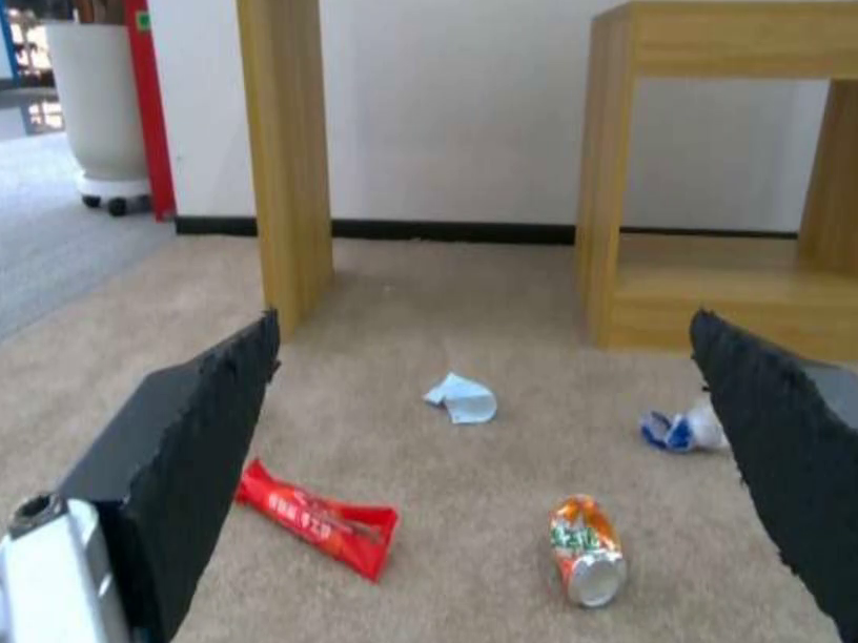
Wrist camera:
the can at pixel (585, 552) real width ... 74 millimeters
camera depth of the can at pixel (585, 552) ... 538 millimeters
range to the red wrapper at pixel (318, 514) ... 597 millimeters
